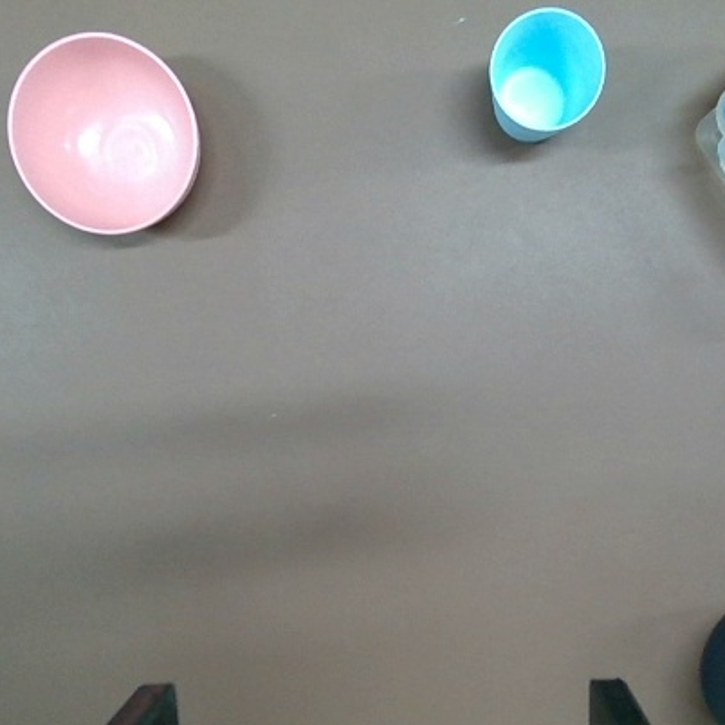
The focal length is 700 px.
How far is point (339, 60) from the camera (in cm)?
53.3
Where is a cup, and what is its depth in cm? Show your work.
Position in the image: (547, 62)
Edge pixels: (492, 81), (604, 65)
Size in the image = √((604 − 492)² + (81 − 65)²) = 113 px
True size ≈ 8.2 cm
Distance from the camera = focal length × true size / size in the image = 700 × 8.2 / 113 = 50.8 cm
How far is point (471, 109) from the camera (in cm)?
54.0
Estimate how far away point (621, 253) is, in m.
0.56
